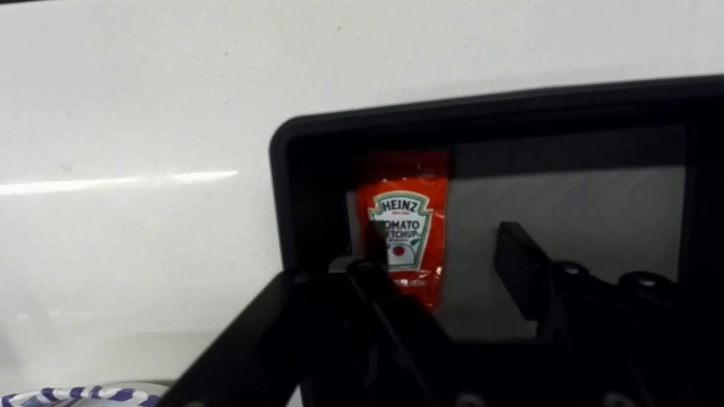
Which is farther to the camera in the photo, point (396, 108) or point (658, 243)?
point (658, 243)

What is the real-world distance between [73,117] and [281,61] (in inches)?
3.77

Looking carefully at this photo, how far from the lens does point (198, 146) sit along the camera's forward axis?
18.1 cm

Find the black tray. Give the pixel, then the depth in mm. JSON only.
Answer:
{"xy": [481, 104], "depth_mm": 125}

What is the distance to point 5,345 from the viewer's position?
209 millimetres

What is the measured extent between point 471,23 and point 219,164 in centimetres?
12.0

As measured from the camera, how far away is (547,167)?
0.173 metres

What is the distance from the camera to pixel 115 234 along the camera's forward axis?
19.2 centimetres

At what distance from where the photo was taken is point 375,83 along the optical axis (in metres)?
0.171

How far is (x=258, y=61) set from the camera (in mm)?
172

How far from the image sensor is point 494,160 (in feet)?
0.568

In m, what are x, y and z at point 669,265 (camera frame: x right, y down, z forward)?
(0.131, 0.026, 0.180)

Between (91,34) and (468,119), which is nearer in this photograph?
(468,119)

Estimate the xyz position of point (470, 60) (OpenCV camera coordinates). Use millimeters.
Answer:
(42, -58, 167)

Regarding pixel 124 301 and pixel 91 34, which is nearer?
pixel 91 34

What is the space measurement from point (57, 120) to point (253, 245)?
10.1 centimetres

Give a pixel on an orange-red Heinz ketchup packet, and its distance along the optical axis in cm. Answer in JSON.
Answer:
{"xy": [409, 223], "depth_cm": 17.5}

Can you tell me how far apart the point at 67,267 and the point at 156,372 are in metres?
0.066

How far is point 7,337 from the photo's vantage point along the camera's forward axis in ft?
0.683
